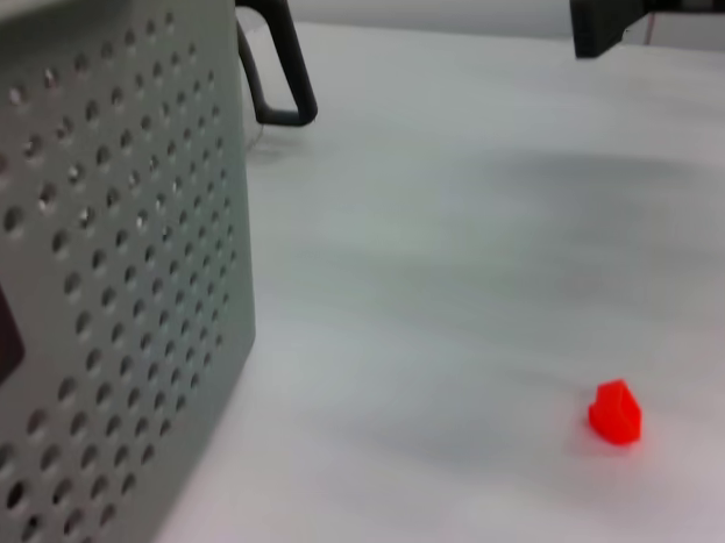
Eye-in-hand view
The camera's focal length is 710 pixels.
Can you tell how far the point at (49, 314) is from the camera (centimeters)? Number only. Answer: 14.2
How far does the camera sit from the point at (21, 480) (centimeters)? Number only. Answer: 14.0
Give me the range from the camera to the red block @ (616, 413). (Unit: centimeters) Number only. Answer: 24.1
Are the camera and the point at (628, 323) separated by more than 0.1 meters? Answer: yes
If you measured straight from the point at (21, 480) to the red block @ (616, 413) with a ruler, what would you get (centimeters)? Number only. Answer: 18.3
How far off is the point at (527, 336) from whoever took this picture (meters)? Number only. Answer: 0.295
